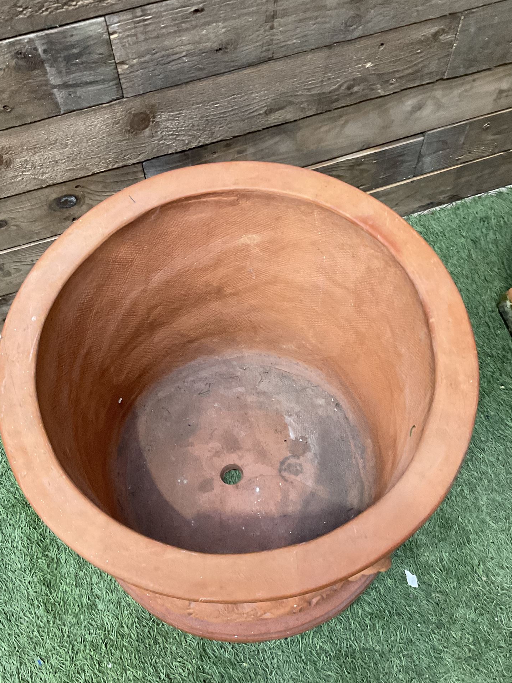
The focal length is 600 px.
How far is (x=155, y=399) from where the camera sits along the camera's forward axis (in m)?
1.28

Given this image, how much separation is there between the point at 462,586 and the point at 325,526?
372mm

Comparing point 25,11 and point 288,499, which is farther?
point 288,499

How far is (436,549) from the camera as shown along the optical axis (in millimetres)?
1297

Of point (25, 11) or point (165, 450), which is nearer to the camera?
point (25, 11)

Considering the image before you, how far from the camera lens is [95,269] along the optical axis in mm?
976

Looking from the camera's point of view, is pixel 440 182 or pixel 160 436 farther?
pixel 440 182

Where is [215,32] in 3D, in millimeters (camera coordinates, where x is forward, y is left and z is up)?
(1124, 74, 560)

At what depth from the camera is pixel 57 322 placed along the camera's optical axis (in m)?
0.93

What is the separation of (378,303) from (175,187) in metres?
0.39

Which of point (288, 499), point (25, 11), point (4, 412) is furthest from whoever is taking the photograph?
point (288, 499)

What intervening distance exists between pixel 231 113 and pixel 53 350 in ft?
2.18

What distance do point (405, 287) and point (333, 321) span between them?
245mm

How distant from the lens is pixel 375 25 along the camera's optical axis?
122cm

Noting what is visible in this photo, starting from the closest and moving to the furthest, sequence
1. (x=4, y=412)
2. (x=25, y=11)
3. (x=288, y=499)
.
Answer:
(x=4, y=412), (x=25, y=11), (x=288, y=499)

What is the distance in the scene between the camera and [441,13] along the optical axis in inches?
49.2

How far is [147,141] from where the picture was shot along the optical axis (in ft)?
4.22

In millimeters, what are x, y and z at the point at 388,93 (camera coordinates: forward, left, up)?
(1385, -298, 558)

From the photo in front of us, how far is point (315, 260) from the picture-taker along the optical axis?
42.9 inches

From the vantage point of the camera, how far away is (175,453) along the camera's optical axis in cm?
122

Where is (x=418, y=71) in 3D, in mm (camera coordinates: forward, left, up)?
(1361, -360, 596)

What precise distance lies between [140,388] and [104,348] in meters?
0.19

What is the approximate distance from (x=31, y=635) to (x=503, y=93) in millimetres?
1650
